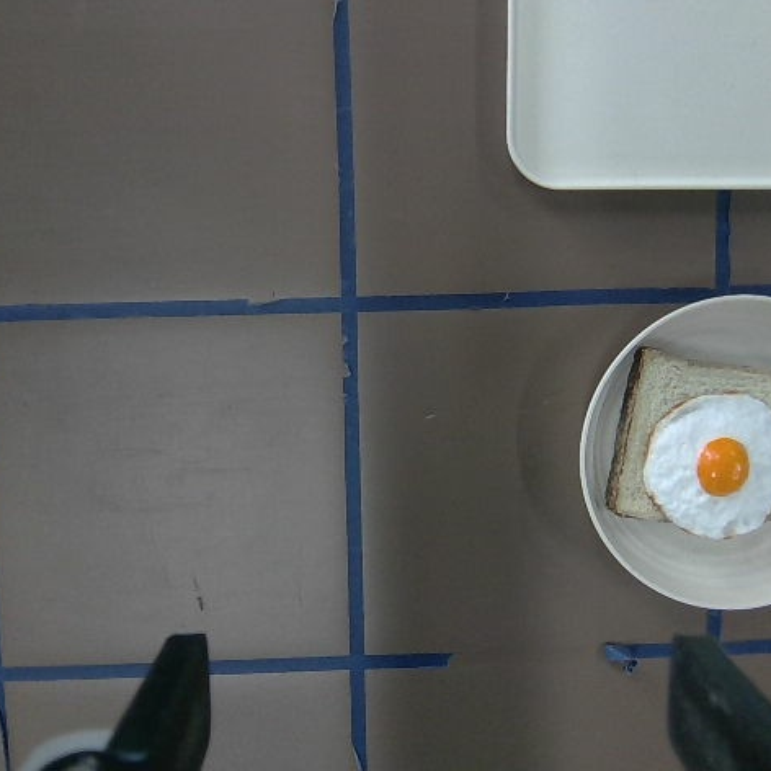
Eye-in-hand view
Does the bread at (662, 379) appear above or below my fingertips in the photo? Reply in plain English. The bread at (662, 379) appears above the fingertips in the photo.
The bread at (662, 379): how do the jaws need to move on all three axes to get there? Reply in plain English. 16.3 cm to the right, 2.4 cm up and 31.5 cm forward, relative to the hand.
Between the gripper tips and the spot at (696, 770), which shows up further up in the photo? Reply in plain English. In the photo, the gripper tips appear further up.
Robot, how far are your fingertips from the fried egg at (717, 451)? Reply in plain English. Close to 36.3 cm.
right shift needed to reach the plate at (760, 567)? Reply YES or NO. YES
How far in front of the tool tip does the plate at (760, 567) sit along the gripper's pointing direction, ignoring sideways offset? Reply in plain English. I'd say 32.5 cm.
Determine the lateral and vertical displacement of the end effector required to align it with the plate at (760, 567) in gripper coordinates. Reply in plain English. In the end effector's frame, pointing the fingers straight at the plate at (760, 567) calls for a shift of 23.5 cm to the right and 10.0 cm down.
